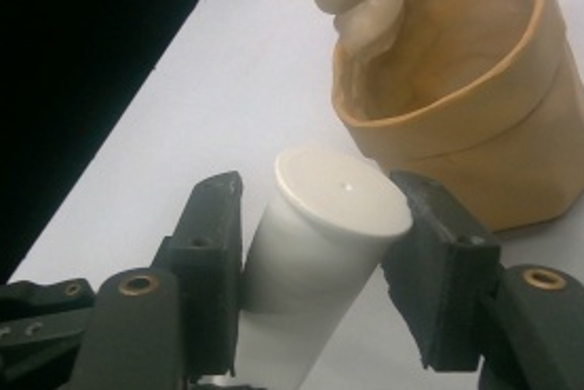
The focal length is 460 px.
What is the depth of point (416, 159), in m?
0.136
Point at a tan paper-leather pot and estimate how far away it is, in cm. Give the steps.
Pixel: (464, 108)
Endpoints: (350, 134), (571, 59)
Size in the image = sqrt((571 - 350)**2 + (134 - 59)**2) = 233 px
Physical size ~ 6.4 cm
Distance = focal length * physical size / size in the image = 460 * 6.4 / 233 = 12.6 cm
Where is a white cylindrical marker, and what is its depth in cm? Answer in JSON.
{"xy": [336, 213], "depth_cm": 8.6}
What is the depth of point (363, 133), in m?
0.133
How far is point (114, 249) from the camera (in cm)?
35.1
